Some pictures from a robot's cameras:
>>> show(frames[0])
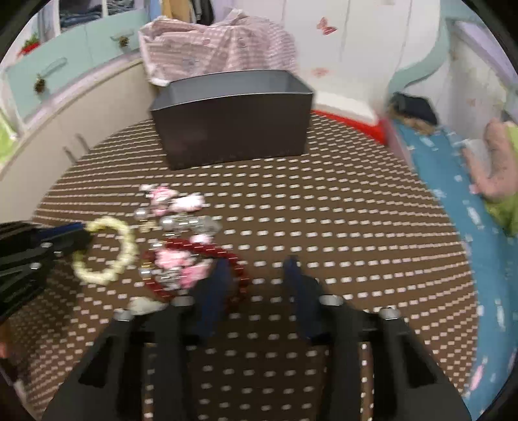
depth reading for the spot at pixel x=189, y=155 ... 176 millimetres
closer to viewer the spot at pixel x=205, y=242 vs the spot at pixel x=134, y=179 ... The spot at pixel x=205, y=242
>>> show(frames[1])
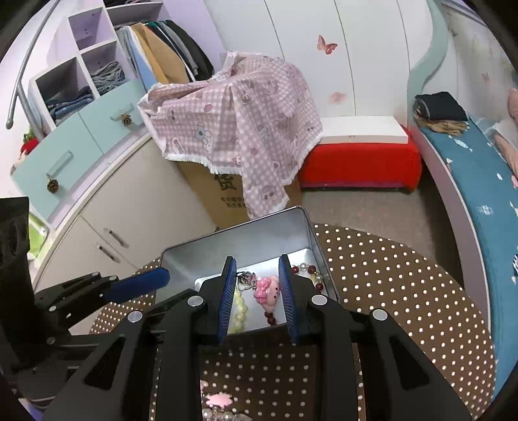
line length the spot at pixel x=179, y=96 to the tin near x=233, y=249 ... 892 millimetres
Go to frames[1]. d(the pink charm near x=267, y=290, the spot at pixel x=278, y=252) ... 43 millimetres
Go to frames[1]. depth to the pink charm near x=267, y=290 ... 188 millimetres
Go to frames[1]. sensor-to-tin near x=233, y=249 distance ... 196 millimetres
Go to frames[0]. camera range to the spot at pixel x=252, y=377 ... 87 millimetres
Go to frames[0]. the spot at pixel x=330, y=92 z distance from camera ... 1151 millimetres
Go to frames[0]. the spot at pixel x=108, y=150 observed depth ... 219 millimetres
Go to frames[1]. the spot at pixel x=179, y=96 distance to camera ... 771 millimetres
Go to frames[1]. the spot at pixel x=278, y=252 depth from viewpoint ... 210 millimetres
